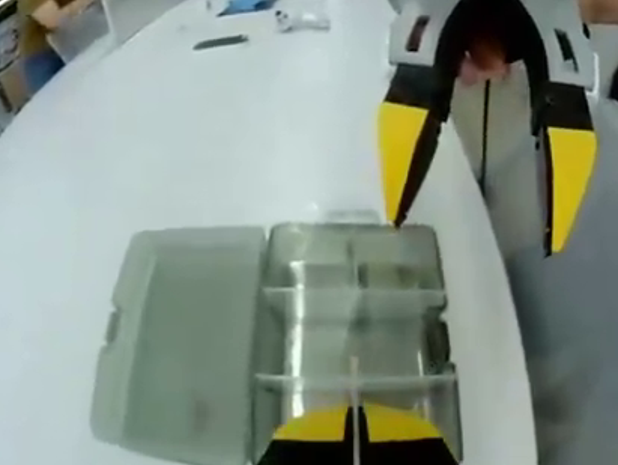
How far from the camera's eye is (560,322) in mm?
201

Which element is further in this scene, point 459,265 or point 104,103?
point 104,103

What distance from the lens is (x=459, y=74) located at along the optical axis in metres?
0.141

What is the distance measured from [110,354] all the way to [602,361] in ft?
1.229

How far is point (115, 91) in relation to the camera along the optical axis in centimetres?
52.2

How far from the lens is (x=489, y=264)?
0.247 meters

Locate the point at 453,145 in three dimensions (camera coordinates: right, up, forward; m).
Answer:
(0.166, 0.107, 0.342)

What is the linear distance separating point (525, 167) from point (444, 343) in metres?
0.210

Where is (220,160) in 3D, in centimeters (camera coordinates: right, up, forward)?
(-9.9, 8.1, 34.1)

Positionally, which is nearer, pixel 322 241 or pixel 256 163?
pixel 322 241

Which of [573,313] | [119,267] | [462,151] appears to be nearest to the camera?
[573,313]

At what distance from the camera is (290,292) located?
0.627 ft

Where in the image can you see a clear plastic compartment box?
[433, 243]

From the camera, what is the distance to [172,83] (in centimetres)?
48.6

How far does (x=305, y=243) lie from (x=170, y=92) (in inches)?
16.21

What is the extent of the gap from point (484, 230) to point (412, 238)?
107mm

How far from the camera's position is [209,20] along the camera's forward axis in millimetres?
748

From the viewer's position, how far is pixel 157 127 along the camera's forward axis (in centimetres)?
40.3

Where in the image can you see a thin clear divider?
(352, 382)
